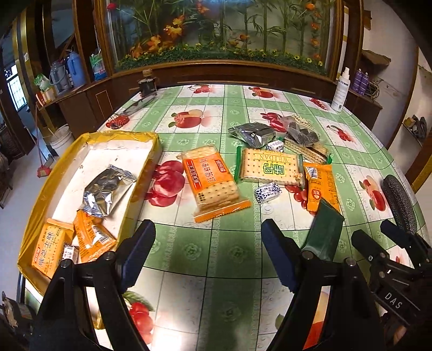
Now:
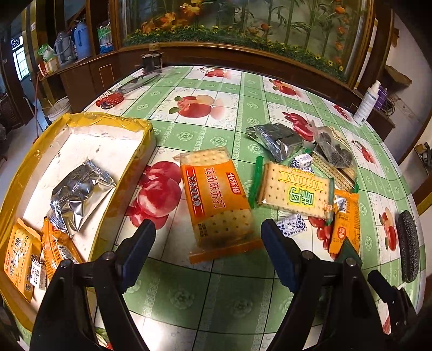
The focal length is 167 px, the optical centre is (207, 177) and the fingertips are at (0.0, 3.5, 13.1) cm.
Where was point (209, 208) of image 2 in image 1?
[204, 183]
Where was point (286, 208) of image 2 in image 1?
[262, 178]
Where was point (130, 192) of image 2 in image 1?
[146, 184]
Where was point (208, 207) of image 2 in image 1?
[203, 182]
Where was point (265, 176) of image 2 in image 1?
[243, 159]
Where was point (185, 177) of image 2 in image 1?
[186, 166]
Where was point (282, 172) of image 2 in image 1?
[255, 154]
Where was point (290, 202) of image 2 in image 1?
[265, 174]
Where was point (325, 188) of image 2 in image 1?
[293, 161]
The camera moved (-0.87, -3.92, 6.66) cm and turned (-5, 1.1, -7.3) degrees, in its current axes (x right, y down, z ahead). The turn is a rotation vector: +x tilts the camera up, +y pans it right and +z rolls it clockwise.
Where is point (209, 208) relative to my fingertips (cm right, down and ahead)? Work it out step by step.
Match in image 1: (204, 183)
Lens distortion: small
With the camera's turn undone = (204, 183) rotated by (5, -1.1, 7.3) degrees = (201, 168)
Parallax in y = 168 - 208 = -40 px
Pixels from centre = 168 - 177 = -9 px
Depth = (focal length · move down - pixels from centre · move ahead) / parallax = (167 · (-3.92) - (-9) · 6.66) / (-40) = (-654.64 - (-59.94)) / (-40) = -594.7 / (-40) = 14.9 cm
Right of the camera = (x - centre x) · depth / focal length = (209 - 207) · 14.9 / 167 = 0.2 cm
Down from the camera = (y - centre y) · depth / focal length = (208 - 177) · 14.9 / 167 = 2.8 cm
From the fingertips = (right, down, depth) - fingertips = (0.2, 2.8, 14.9) - (0.0, 3.5, 13.1) = (0.2, -0.7, 1.8) cm
Between the fingers? no
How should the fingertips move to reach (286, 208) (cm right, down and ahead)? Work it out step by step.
Match in image 1: (262, 178)
Lens distortion: small
With the camera's turn undone = (262, 178) rotated by (5, -1.1, 7.3) degrees = (259, 170)
Parallax in y = 170 - 208 = -38 px
Pixels from centre = 170 - 177 = -7 px
Depth = (focal length · move down - pixels from centre · move ahead) / parallax = (167 · (-3.92) - (-7) · 6.66) / (-38) = (-654.64 - (-46.62)) / (-38) = -608.02 / (-38) = 16.0 cm
Right of the camera ≈ 8.3 cm
Down from the camera ≈ 3.3 cm
From the fingertips = (right, down, depth) - fingertips = (8.3, 3.3, 16.0) - (0.0, 3.5, 13.1) = (8.3, -0.2, 2.9) cm
Between the fingers? no
